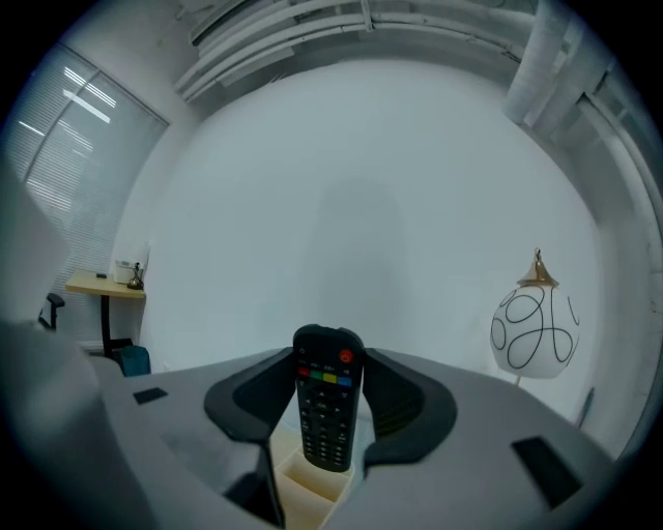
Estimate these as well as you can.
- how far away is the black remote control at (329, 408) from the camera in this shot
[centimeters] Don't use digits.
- nine centimetres
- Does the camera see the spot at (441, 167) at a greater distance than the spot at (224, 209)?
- no
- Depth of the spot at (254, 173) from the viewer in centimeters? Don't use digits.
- fifty-four centimetres
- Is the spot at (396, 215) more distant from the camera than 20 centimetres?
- yes
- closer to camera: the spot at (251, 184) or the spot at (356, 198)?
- the spot at (356, 198)
